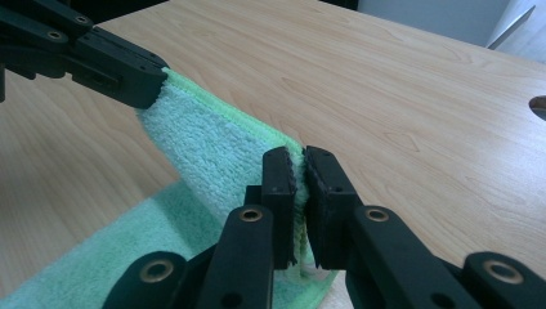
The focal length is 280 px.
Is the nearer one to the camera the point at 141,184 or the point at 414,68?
the point at 141,184

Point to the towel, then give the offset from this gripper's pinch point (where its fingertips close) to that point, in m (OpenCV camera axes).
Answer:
(207, 147), offset (-0.035, -0.011, 0.001)

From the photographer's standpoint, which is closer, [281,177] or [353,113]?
[281,177]

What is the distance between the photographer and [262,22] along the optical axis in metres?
0.408

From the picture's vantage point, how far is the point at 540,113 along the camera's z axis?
0.822ft

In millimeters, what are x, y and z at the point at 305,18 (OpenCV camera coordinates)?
(50, -202, 411)

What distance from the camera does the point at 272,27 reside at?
1.297ft

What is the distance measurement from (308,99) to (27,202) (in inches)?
9.76

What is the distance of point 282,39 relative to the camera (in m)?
0.370

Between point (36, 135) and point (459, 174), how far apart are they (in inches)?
14.40

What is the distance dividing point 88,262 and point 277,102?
0.198m

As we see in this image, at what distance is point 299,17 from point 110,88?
0.352 metres

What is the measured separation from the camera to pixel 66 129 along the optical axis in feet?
0.865

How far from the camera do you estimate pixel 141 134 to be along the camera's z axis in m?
0.255

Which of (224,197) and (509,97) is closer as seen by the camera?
(224,197)

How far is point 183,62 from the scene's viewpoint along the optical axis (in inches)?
13.36

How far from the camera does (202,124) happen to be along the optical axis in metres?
0.118

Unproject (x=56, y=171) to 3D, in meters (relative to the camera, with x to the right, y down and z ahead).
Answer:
(-0.177, 0.014, 0.228)
